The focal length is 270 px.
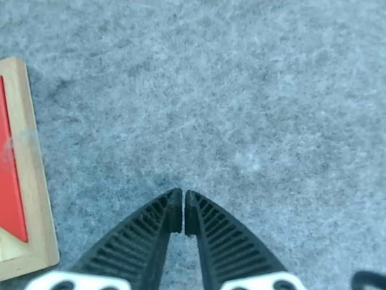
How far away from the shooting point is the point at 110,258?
8.3 centimetres

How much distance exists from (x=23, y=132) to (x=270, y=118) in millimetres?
133

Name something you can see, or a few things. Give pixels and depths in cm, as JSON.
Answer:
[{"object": "tray", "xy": [30, 181], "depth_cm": 14.3}]

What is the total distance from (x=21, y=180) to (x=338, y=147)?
16.2cm

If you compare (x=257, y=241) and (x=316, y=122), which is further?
(x=316, y=122)

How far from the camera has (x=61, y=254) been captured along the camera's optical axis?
14.1cm

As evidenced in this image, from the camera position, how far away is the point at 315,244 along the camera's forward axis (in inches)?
5.04

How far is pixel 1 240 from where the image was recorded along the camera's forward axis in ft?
0.465

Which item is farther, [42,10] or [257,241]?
[42,10]

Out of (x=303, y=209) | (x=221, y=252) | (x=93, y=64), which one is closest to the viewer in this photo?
(x=221, y=252)

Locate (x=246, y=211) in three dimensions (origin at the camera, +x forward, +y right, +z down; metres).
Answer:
(0.135, 0.023, 0.033)

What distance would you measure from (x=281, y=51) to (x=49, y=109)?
13.5 centimetres

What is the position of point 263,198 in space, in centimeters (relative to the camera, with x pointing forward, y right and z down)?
(13.5, 3.2, 2.6)

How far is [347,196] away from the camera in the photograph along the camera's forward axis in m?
0.131

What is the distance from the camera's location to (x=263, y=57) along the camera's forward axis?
0.483ft

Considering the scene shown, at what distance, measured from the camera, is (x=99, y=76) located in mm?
159

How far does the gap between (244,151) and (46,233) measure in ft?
0.355

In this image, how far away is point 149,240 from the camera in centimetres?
9.3
